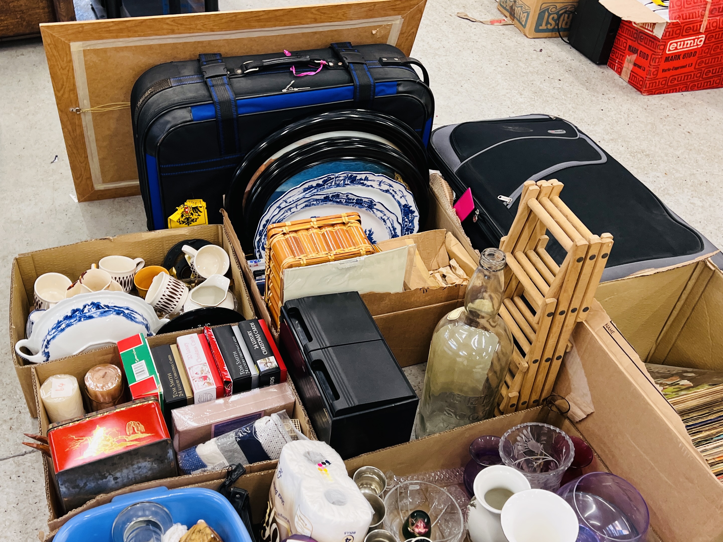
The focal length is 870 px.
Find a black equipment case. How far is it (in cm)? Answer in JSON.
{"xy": [582, 192], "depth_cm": 169.5}
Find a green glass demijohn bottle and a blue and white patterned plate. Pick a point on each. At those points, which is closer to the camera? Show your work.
Green glass demijohn bottle: at (468, 355), depth ≈ 135.4 cm
Blue and white patterned plate: at (340, 199), depth ≈ 165.1 cm
Comparison: 135.4 < 165.1
Closer: green glass demijohn bottle
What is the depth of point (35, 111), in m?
2.23
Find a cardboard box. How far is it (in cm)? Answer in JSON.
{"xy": [112, 358], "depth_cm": 134.8}
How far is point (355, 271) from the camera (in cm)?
138.0
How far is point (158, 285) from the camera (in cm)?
152.5
